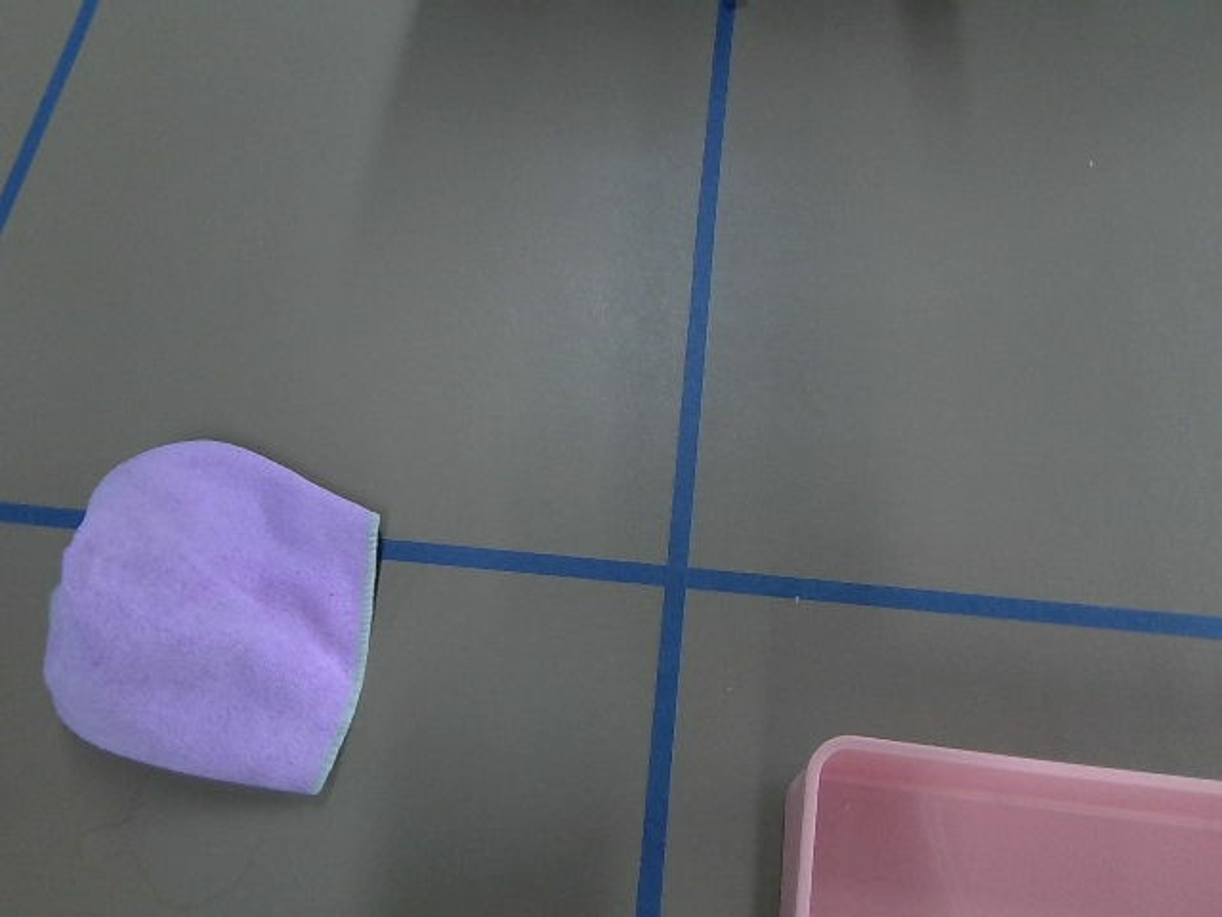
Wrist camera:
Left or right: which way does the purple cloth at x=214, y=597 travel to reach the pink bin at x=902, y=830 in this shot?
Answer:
right
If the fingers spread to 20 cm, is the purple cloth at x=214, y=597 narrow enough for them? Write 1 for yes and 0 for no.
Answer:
1
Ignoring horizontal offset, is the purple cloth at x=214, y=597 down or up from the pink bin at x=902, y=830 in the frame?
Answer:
up
